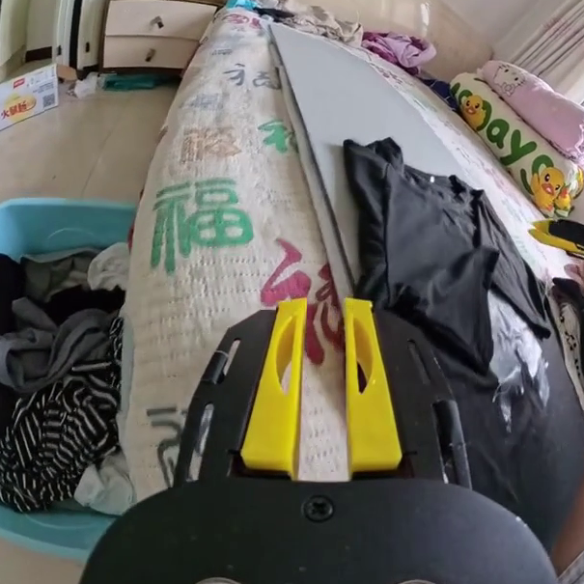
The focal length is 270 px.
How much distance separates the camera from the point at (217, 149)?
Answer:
0.283 m
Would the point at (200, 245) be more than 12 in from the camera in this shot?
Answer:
No
